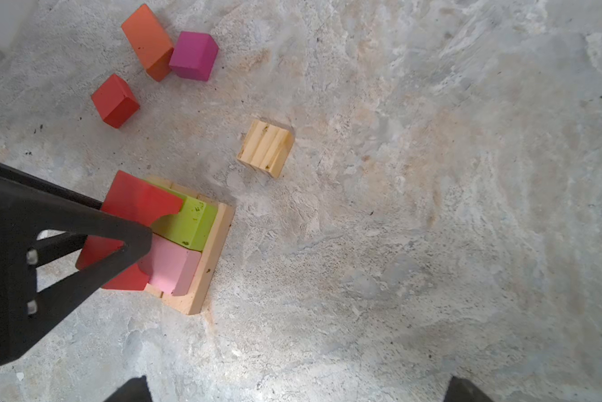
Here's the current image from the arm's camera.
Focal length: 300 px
If someone wants the gripper to touch the orange brick at pixel 150,41, which way, left or right, should they move it in the camera's view?
A: right
B: left
-> B
Which way should the wrist camera pan, left or right, to push the red cube at pixel 114,99 out of the image soonest?
A: left
B: right
-> B
If you had to point to where the pink brick at pixel 171,263 is, would you point right or left of centre?
A: left
B: right
-> A
If a level laser beam moves upward across the image from its bottom, which of the orange brick at pixel 150,41 or the lime-green brick at pixel 186,227 does it cross first?
A: the lime-green brick
B: the orange brick
-> A
A scan reads the image's pixels row by row starting from the bottom. Which does it reach first, the magenta cube at pixel 195,50 or the lime-green brick at pixel 186,227?
A: the magenta cube
B: the lime-green brick
-> B
Would a small move of the gripper to the camera's right take it farther from the magenta cube at pixel 195,50?
A: yes
B: no
-> A
